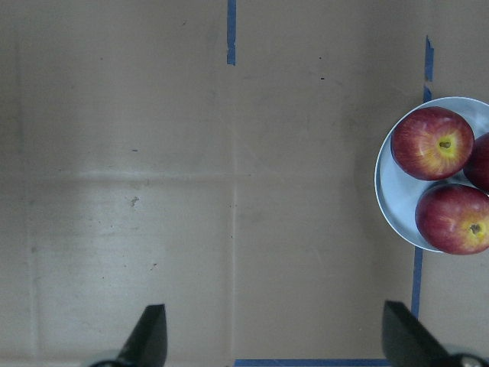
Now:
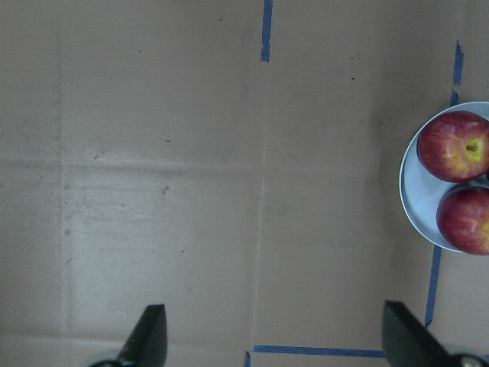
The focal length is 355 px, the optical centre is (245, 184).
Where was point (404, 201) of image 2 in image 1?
[381, 202]
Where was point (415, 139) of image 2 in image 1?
[388, 138]
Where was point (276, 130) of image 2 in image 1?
[247, 134]
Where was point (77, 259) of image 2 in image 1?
[45, 277]
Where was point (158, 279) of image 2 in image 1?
[131, 295]
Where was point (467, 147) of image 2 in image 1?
[440, 144]
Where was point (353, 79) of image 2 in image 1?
[322, 79]
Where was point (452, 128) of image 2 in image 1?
[423, 124]
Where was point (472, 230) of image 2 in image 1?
[450, 229]
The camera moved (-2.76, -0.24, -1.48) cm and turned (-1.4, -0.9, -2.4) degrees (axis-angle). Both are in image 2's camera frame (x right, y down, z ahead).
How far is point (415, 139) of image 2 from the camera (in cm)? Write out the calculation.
Match in image 1: (388, 138)
Lens distortion: small
With the camera's turn undone = (388, 138) rotated by (1.4, 0.9, 2.4) degrees = (397, 135)
Parallax in x = 397 - 415 = -18 px
Pixels from centre = 397 - 245 = 152 px
Depth = (focal length * move right - pixels from centre * move ahead) / parallax = (355 * (-2.76) - 152 * (-1.48)) / (-18) = (-979.8 - (-224.96)) / (-18) = -754.84 / (-18) = 41.9 cm
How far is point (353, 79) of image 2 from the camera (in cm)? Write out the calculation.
Match in image 1: (322, 79)
Lens distortion: small
With the camera's turn undone = (322, 79) rotated by (1.4, 0.9, 2.4) degrees = (333, 73)
Parallax in x = 333 - 353 = -20 px
Pixels from centre = 333 - 245 = 88 px
Depth = (focal length * move right - pixels from centre * move ahead) / parallax = (355 * (-2.76) - 88 * (-1.48)) / (-20) = (-979.8 - (-130.24)) / (-20) = -849.56 / (-20) = 42.5 cm
